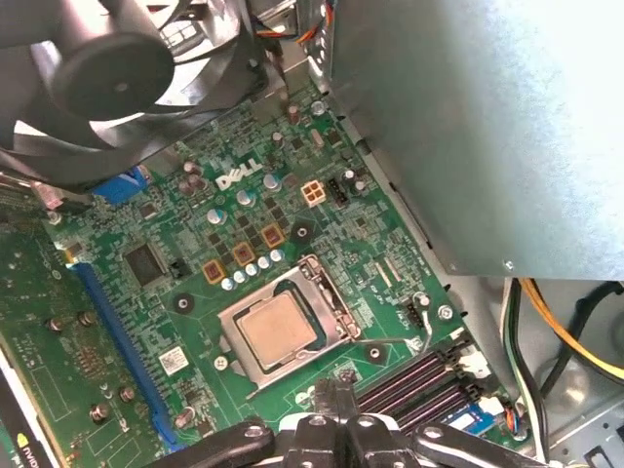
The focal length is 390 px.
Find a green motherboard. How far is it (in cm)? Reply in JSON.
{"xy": [276, 194], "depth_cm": 21.3}
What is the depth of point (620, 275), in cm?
9.1
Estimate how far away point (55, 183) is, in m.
0.14
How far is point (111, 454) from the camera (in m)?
0.15
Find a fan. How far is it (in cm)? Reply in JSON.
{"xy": [85, 63], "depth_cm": 10.4}
